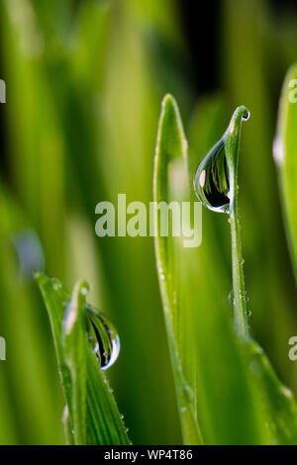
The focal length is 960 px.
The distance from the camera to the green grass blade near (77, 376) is 5 centimetres.
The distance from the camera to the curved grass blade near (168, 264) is 6 centimetres.
